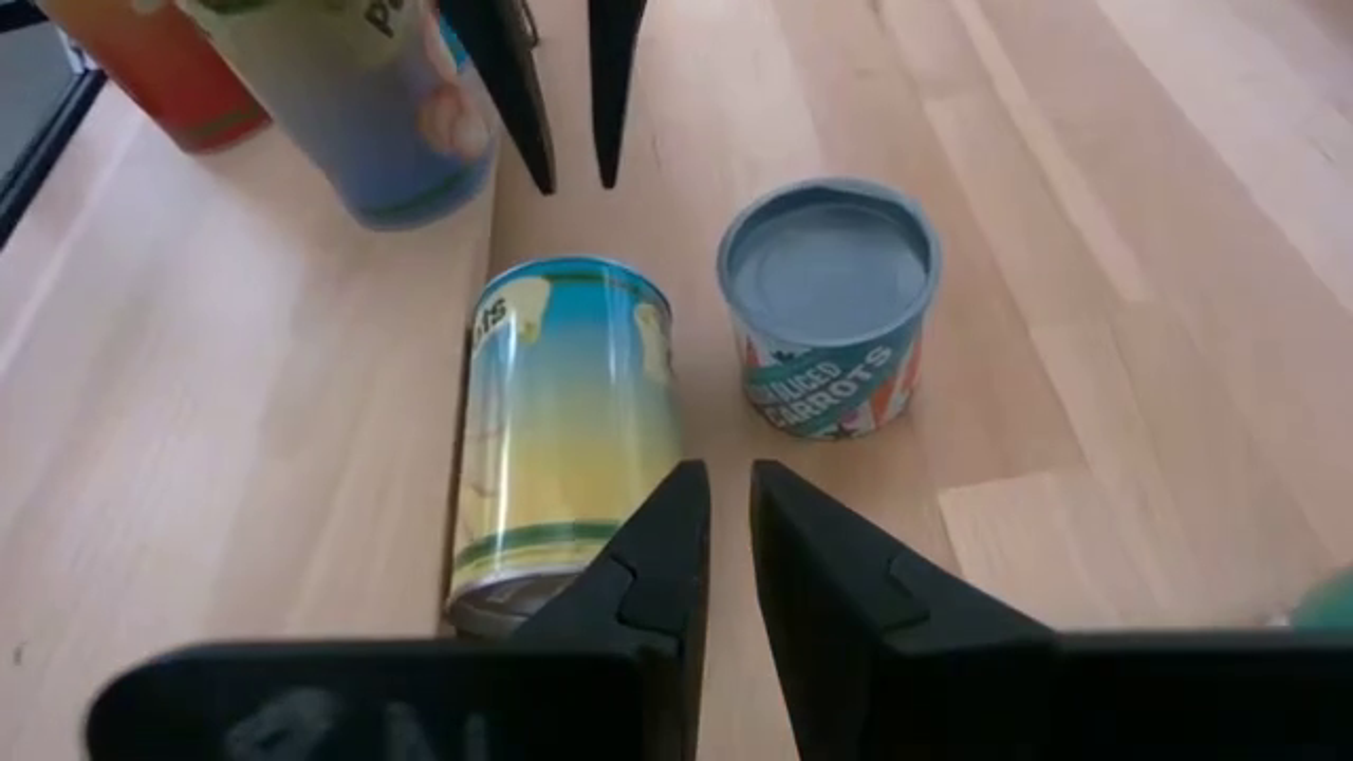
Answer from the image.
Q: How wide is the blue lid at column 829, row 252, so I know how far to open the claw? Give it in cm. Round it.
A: 6 centimetres, roughly.
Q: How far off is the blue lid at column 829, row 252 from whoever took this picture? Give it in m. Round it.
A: 0.21 metres or so.
